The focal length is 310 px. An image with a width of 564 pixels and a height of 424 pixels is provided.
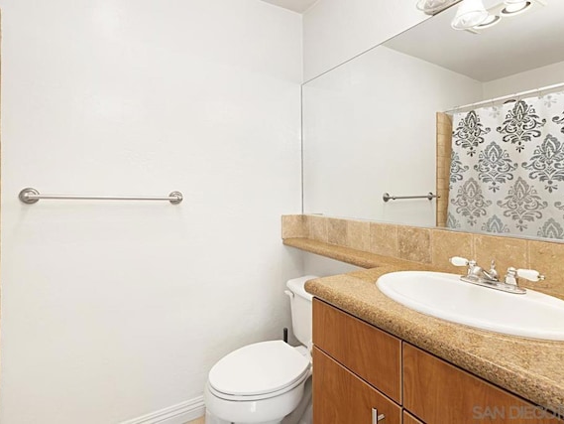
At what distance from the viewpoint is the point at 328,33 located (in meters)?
1.76

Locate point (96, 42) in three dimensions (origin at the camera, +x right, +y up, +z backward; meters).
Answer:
(-0.82, 0.75, -1.38)

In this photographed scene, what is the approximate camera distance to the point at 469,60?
3.83ft

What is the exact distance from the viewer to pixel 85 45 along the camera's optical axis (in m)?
1.36

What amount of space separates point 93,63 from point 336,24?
1.23 m

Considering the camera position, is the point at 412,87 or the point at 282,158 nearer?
the point at 412,87

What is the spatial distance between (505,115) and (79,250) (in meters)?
1.75

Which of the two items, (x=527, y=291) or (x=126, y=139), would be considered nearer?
(x=527, y=291)

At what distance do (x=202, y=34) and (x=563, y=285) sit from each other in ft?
5.99

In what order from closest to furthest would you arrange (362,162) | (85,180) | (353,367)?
(353,367) < (85,180) < (362,162)

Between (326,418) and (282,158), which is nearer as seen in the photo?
(326,418)

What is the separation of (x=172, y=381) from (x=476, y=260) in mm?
1509

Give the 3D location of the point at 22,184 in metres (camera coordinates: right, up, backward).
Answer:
(-1.05, 0.11, -1.25)

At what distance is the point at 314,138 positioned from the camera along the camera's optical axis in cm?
189

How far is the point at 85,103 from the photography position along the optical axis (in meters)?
1.36

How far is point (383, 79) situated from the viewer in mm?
1515

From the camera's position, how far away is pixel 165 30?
5.01ft

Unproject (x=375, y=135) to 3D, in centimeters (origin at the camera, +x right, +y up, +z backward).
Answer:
(47, 39, -158)

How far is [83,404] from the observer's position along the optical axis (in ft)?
4.57

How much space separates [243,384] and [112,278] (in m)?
0.77

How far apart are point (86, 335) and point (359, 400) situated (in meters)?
1.21

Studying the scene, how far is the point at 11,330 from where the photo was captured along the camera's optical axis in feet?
4.10

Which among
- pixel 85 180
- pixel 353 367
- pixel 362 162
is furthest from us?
pixel 362 162
